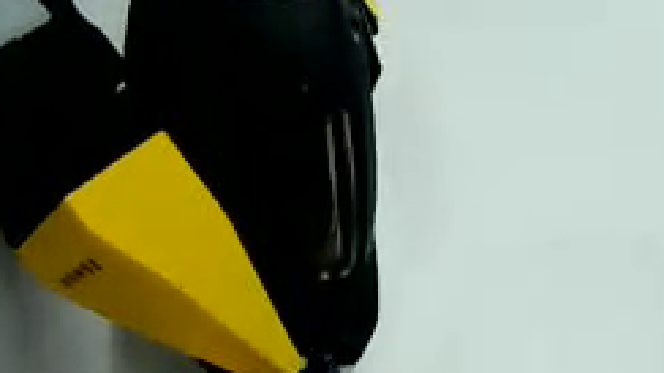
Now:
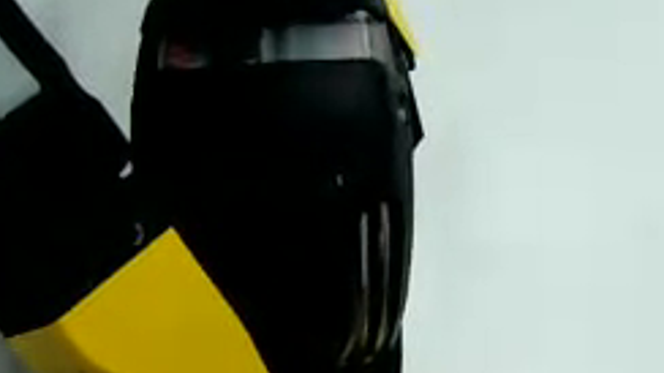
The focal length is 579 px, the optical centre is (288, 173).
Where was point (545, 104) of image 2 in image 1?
[508, 65]
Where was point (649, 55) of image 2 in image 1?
[606, 18]
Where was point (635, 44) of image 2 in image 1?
[592, 9]
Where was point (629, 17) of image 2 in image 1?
out of view
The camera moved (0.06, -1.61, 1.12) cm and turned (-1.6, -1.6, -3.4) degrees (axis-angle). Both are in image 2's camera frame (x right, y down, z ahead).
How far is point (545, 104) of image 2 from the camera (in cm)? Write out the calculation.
Same point in image 1: (508, 65)
Lens distortion: too large to triangulate
Depth by eye ≈ 17.8 cm
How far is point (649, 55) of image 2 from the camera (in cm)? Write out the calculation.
Same point in image 1: (606, 18)
Lens distortion: too large to triangulate
Depth by eye ≈ 19.0 cm
